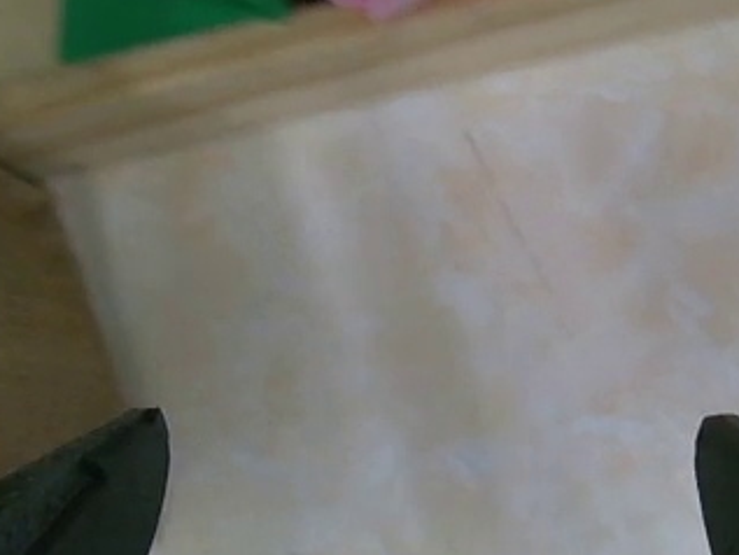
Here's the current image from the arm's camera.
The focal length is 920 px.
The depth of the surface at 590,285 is 12.6 inches.
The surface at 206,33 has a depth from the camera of 12.0 inches.
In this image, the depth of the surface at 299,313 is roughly 13.1 inches.
